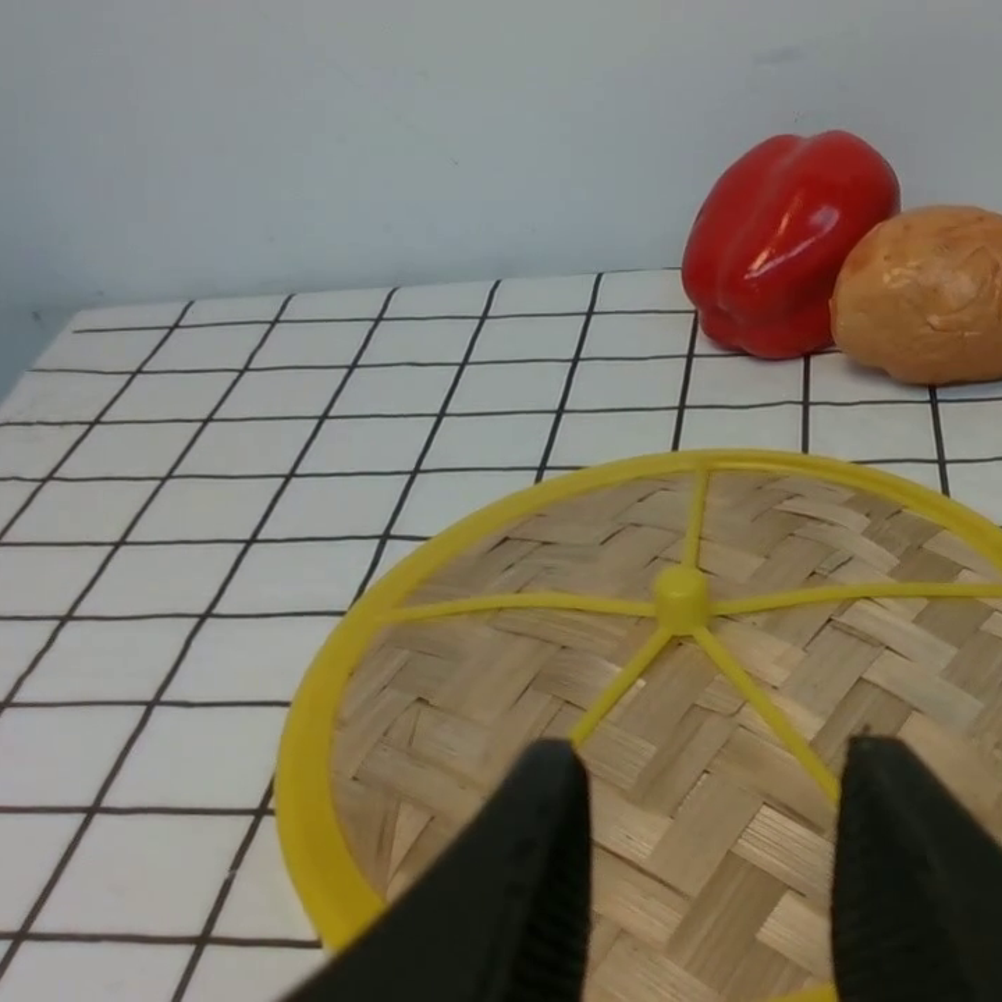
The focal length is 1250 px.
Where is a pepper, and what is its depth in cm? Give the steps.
Location: (802, 196)
Endpoints: (729, 348), (838, 131)
Size in the image = √((838 - 729)² + (348 - 131)²) = 243 px
Physical size ≈ 9.0 cm
Distance = focal length · physical size / size in the image = 1250 · 9.0 / 243 = 46.3 cm
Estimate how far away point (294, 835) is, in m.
0.288
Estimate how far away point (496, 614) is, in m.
0.357
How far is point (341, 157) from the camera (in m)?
0.534
